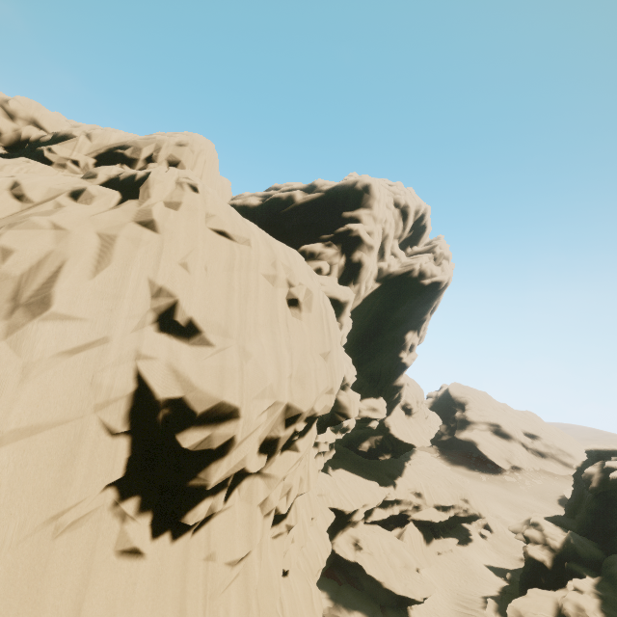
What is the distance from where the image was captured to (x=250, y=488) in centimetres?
1102

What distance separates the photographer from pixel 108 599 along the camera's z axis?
7.31 meters

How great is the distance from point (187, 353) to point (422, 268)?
108ft

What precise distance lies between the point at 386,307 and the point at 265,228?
1731 cm

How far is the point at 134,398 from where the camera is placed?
8.70 m

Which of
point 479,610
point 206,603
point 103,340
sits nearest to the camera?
point 103,340

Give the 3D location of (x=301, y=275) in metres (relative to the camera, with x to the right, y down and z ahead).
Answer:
(-0.38, -1.74, 16.12)

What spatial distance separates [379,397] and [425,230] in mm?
23794

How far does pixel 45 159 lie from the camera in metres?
18.4

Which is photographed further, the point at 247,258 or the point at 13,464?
the point at 247,258

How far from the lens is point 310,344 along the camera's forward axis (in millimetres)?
13734

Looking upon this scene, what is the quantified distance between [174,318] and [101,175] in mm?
10272

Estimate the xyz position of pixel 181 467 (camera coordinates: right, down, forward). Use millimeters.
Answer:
(-3718, 4651, 9047)

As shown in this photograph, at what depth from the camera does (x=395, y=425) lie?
154 feet

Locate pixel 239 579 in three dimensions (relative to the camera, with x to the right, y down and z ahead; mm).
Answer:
(-2194, 8639, 9820)

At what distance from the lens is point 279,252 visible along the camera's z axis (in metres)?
14.9

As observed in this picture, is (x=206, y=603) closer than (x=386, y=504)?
Yes

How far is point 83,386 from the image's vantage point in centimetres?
763

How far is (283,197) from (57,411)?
2800 centimetres

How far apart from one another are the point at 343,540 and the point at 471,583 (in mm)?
18211

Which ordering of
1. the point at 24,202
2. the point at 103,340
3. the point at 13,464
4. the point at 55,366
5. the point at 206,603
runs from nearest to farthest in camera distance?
1. the point at 13,464
2. the point at 55,366
3. the point at 103,340
4. the point at 206,603
5. the point at 24,202

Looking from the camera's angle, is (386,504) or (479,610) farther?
(386,504)

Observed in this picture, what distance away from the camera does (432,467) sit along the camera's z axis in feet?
180
